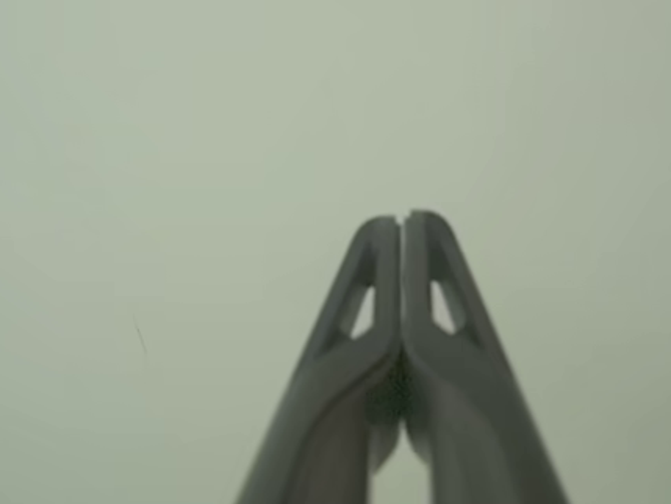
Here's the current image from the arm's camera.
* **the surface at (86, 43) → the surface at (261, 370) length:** 41.3 cm.
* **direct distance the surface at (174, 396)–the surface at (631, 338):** 55.0 cm.
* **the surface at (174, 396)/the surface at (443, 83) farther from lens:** The surface at (174, 396).
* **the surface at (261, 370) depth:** 92.7 cm.
